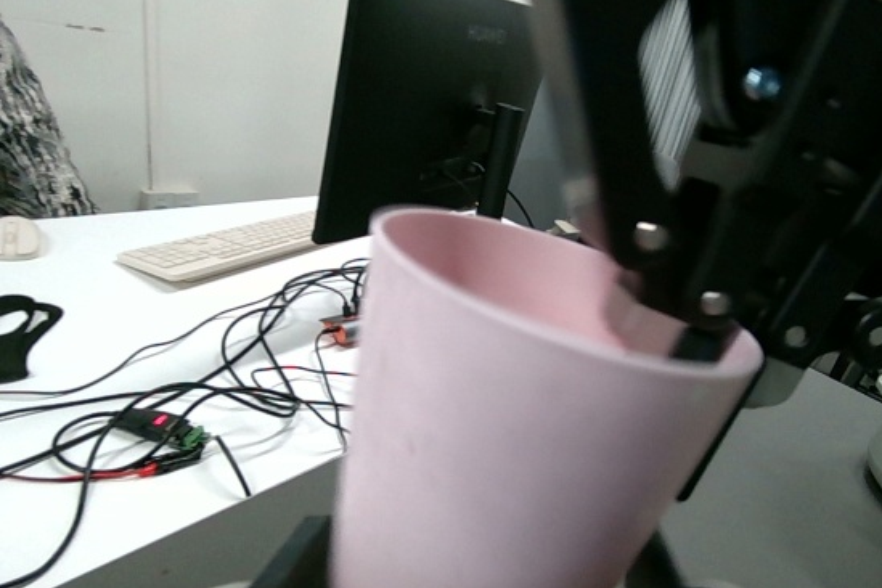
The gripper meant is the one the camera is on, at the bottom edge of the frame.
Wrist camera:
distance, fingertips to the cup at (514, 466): 0.080 m
